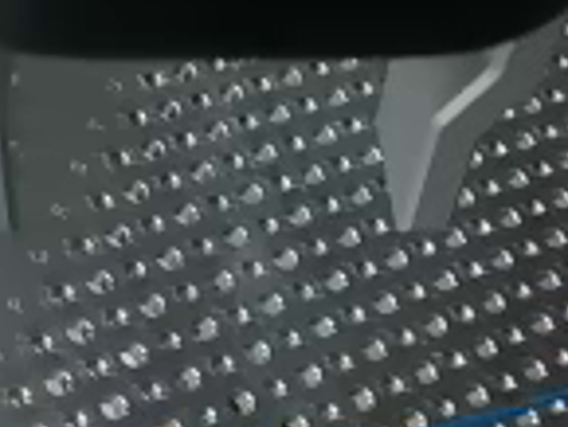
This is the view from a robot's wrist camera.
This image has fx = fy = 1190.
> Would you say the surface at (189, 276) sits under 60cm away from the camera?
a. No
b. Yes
b
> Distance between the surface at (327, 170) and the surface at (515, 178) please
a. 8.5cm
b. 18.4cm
a
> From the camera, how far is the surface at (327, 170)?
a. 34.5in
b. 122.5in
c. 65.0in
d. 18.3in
d
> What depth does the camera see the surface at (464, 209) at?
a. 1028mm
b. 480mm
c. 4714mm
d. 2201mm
b
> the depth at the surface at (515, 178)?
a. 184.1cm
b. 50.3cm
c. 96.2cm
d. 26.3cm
b
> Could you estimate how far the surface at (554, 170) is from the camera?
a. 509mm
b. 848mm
a
